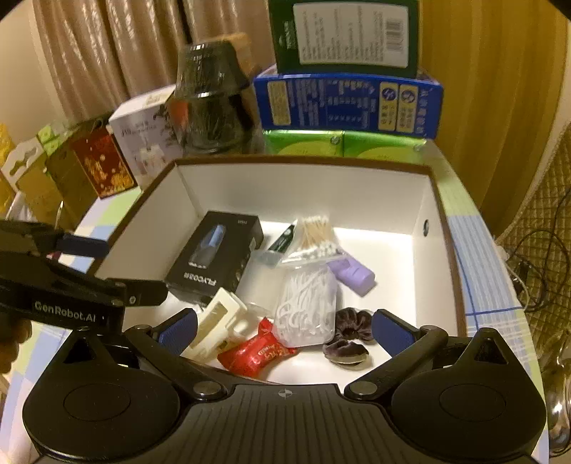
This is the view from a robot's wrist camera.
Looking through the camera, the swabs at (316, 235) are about 32.5 centimeters away.
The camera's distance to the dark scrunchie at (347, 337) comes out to 24.5 centimeters.
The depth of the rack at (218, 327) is 25.8 centimeters.
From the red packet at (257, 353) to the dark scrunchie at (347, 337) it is 9.0 centimeters.
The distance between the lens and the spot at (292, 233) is 36.2 centimeters.
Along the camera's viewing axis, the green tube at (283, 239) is 36.1 centimeters out.
